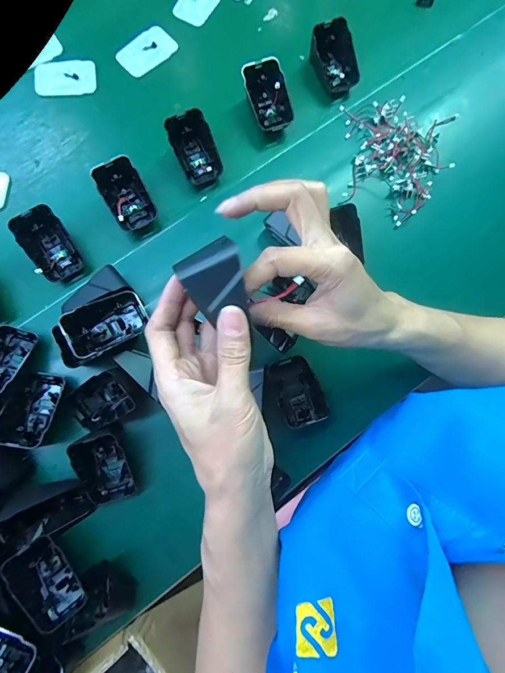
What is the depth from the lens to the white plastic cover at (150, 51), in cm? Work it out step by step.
Edges: (124, 69), (168, 35)
Real span across the line of sight ~ 6.9 cm
Apparent span = sqrt((168 - 124)**2 + (69 - 35)**2) = 56 px
Focal length ~ 350 px
Depth = focal length * real span / apparent span = 350 * 6.9 / 56 = 43.1 cm
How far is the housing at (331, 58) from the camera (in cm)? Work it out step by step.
Edges: (321, 22), (345, 96)
Real span across the line of sight ~ 9.0 cm
Apparent span = sqrt((345 - 321)**2 + (96 - 22)**2) = 78 px
Depth = focal length * real span / apparent span = 350 * 9.0 / 78 = 40.4 cm
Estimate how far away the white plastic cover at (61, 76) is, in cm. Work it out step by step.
Edges: (34, 79), (96, 77)
Real span across the line of sight ~ 7.4 cm
Apparent span = sqrt((96 - 34)**2 + (79 - 77)**2) = 62 px
Depth = focal length * real span / apparent span = 350 * 7.4 / 62 = 41.8 cm
